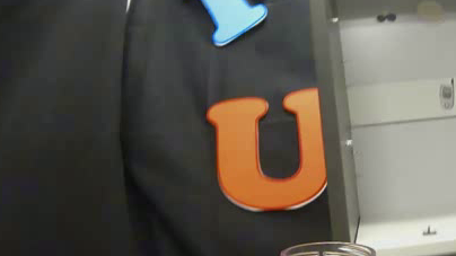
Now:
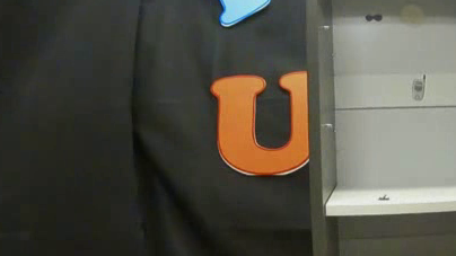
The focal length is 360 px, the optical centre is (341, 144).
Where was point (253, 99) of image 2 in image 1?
[255, 125]
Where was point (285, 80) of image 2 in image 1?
[289, 100]
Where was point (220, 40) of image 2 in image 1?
[214, 61]
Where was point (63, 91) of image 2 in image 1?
[44, 123]
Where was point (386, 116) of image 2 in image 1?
[412, 131]
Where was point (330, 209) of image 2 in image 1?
[363, 247]
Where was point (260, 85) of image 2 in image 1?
[261, 107]
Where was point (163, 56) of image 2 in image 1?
[153, 82]
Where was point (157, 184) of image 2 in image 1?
[155, 224]
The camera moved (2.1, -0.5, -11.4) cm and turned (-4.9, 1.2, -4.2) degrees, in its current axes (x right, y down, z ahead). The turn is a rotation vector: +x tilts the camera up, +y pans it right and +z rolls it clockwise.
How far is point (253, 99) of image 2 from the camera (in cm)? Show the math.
Same point in image 1: (255, 125)
Lens distortion: too large to triangulate
Depth ≈ 91.7 cm
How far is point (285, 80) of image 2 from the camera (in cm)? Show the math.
Same point in image 1: (289, 100)
Lens distortion: too large to triangulate
Depth ≈ 91.3 cm
